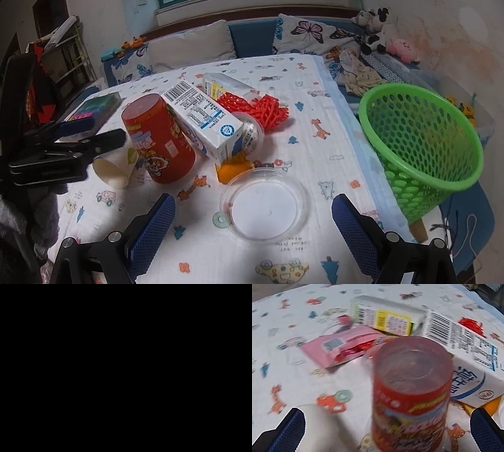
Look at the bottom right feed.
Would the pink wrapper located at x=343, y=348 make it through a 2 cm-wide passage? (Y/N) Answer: N
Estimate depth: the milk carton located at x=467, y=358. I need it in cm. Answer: about 16.6 cm
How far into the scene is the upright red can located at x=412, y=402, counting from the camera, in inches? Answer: about 5.0 in
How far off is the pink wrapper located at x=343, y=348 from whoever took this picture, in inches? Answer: about 11.2 in
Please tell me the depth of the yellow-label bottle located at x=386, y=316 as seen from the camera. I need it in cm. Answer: about 31.7 cm
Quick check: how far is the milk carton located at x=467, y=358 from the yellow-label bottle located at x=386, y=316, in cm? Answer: about 17.6 cm
